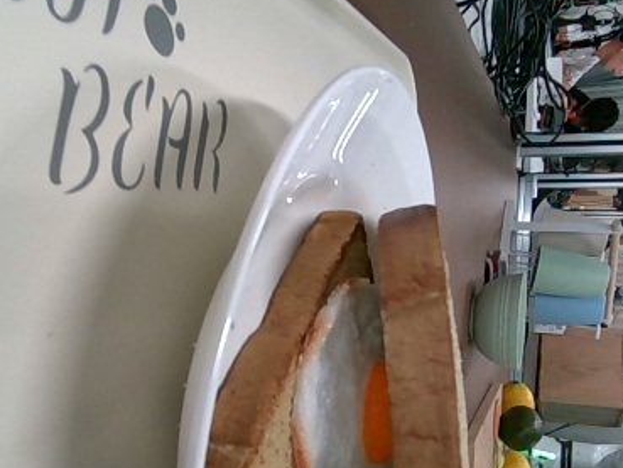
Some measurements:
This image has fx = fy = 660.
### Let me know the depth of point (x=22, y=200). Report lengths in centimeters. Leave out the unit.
13.6

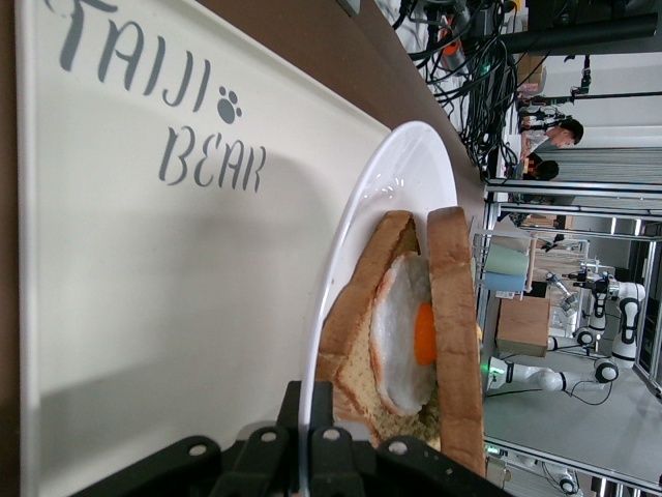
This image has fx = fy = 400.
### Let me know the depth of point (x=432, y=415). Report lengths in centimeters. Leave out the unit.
21.8

